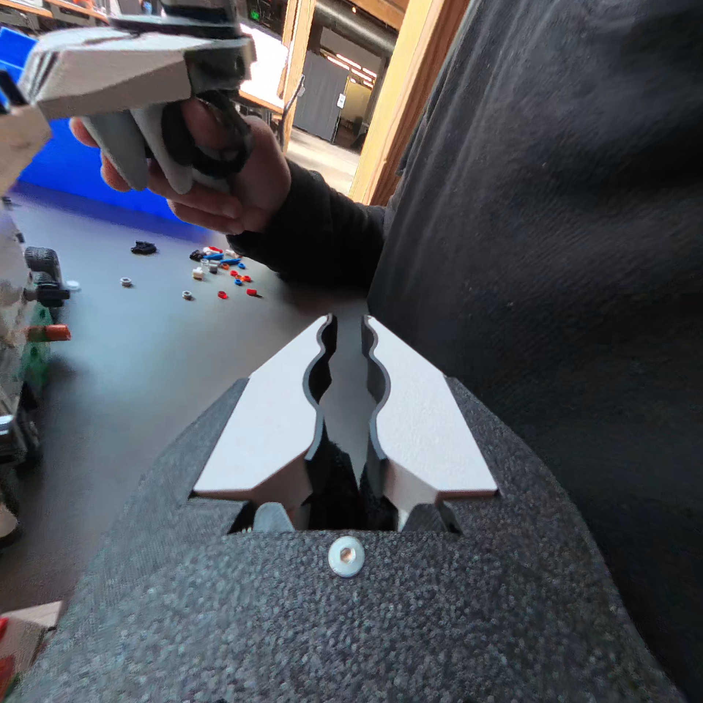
**For this image, determine the depth of point (2, 687).**
6.8 centimetres

**Depth order question: does point (297, 78) come after point (572, 484) going away from the camera?**
yep

**Work out how far point (186, 482) is from the camera's viewpoint.**
6.5 centimetres

**Please report the distance between the lens and point (669, 326).**
10.9 centimetres

**Give an estimate of the distance between point (394, 19) and point (2, 687).**
734.2 centimetres

**Point (394, 19) or point (263, 154): which one is farther away from the camera?**
point (394, 19)

**How far is point (186, 482) from point (572, 484)?**
14.6 centimetres

**How far is point (297, 78) away from point (263, 154)?**
515.5 centimetres

